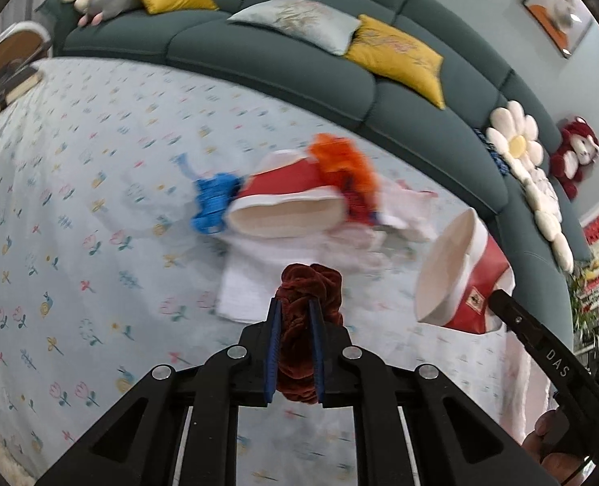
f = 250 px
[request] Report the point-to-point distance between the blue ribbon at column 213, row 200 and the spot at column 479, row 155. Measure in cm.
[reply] 99.4
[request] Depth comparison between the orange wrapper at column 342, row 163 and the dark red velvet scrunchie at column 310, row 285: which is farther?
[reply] orange wrapper
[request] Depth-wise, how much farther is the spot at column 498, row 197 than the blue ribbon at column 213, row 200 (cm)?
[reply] 56.9
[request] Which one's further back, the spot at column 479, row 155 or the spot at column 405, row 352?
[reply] spot at column 479, row 155
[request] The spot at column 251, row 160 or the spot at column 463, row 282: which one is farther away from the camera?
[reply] spot at column 251, row 160
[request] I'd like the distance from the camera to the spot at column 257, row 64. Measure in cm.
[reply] 58.1
